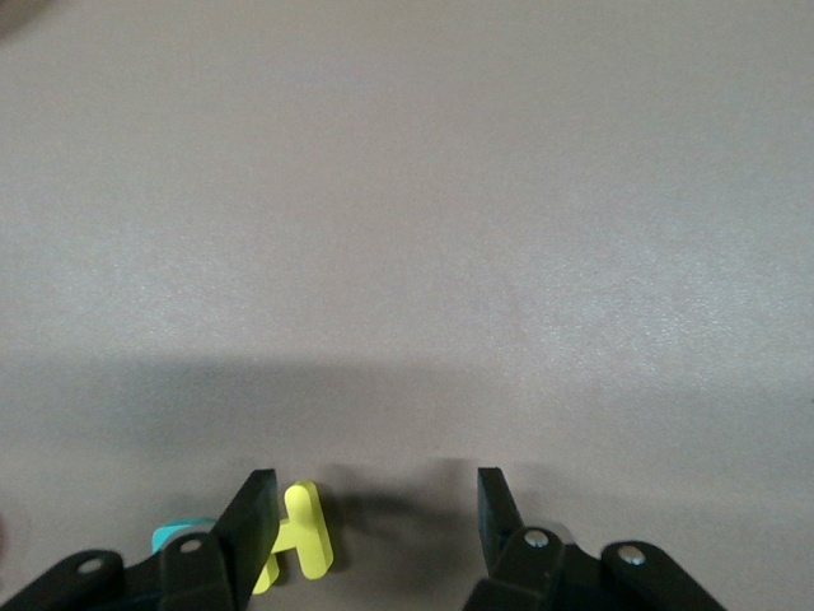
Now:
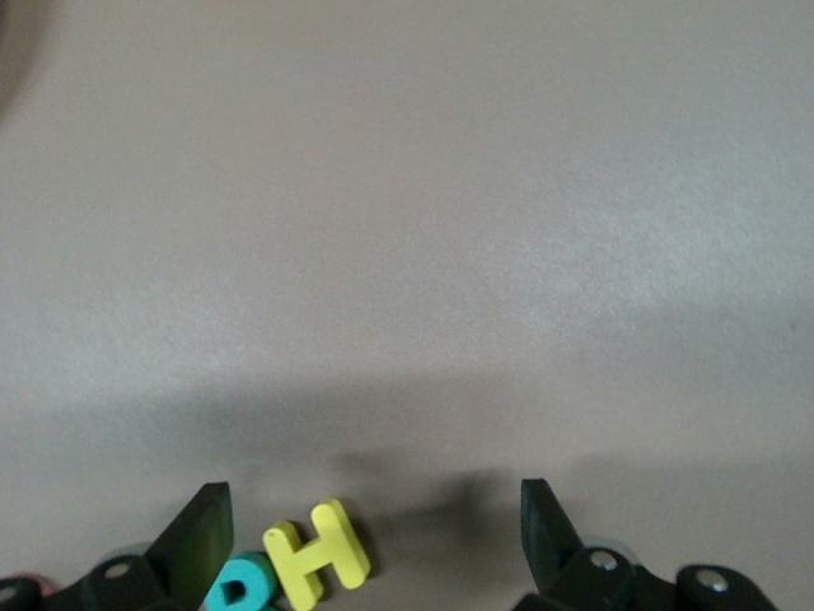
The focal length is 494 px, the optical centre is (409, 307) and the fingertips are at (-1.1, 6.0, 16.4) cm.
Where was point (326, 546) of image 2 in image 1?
[293, 529]
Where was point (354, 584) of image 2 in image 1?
[314, 575]
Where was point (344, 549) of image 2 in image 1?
[310, 535]
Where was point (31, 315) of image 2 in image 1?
[30, 225]
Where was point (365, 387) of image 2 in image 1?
[366, 372]
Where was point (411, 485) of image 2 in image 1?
[385, 476]
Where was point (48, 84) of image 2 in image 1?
out of view
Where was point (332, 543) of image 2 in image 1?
[300, 527]
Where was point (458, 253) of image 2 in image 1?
[491, 256]
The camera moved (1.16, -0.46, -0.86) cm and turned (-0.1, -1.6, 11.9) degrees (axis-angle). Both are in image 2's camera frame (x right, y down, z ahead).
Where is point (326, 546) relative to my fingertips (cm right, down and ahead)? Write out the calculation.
Match in image 1: (293, 529)
Lens distortion: small
With the camera's turn undone = (293, 529) rotated by (0.1, 1.6, -11.9) degrees = (355, 545)
Shift in x = 355 - 326 = 29 px
Pixels from centre = 355 - 409 = -54 px
Depth = (focal length * move right - pixels from centre * move ahead) / shift = (494 * 1.16 - (-54) * (-0.86)) / 29 = (573.04 - 46.44) / 29 = 526.6 / 29 = 18.2 cm
Right of the camera = (x - centre x) * depth / focal length = (326 - 409) * 18.2 / 494 = -3.1 cm
Down from the camera = (y - centre y) * depth / focal length = (546 - 307) * 18.2 / 494 = 8.8 cm
From the fingertips = (right, down, depth) - fingertips = (-3.1, 8.8, 18.2) - (-1.1, 6.0, 16.4) = (-2.0, 2.8, 1.8) cm
Would closing now pinch that exact spot? no
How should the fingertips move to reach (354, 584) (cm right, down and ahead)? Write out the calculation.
Match in image 1: (314, 575)
Lens distortion: small
With the camera's turn undone = (314, 575) rotated by (0.1, 1.6, -11.9) degrees = (385, 585)
Shift in x = 385 - 354 = 31 px
Pixels from centre = 385 - 409 = -24 px
Depth = (focal length * move right - pixels from centre * move ahead) / shift = (494 * 1.16 - (-24) * (-0.86)) / 31 = (573.04 - 20.64) / 31 = 552.4 / 31 = 17.8 cm
Right of the camera = (x - centre x) * depth / focal length = (354 - 409) * 17.8 / 494 = -2.0 cm
Down from the camera = (y - centre y) * depth / focal length = (584 - 307) * 17.8 / 494 = 10.0 cm
From the fingertips = (right, down, depth) - fingertips = (-2.0, 10.0, 17.8) - (-1.1, 6.0, 16.4) = (-0.9, 4.0, 1.4) cm
Would closing now pinch that exact spot? no
